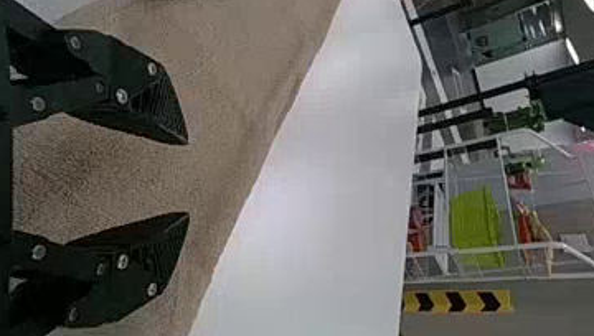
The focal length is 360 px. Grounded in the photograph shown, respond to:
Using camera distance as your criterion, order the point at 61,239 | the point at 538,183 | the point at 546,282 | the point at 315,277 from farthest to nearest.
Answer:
the point at 538,183, the point at 546,282, the point at 315,277, the point at 61,239

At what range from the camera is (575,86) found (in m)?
1.878

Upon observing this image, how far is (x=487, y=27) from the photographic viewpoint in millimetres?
7156

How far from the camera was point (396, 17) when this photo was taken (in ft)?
3.095

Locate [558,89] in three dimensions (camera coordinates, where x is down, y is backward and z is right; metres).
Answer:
(-0.436, -1.922, 1.452)

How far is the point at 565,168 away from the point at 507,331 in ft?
3.496

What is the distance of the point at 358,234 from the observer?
1.639ft

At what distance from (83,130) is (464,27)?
332.24 inches

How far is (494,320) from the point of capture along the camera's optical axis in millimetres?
2110

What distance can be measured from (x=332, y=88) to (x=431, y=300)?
209.2 centimetres

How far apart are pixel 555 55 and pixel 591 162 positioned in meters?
7.069

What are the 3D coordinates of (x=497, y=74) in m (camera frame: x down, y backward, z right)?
(-2.097, -7.876, 4.511)

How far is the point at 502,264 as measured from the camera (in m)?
1.583

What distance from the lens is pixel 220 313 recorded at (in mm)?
275

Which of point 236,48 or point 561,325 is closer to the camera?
point 236,48

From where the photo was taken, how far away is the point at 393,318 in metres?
0.537

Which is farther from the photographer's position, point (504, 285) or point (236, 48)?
point (504, 285)
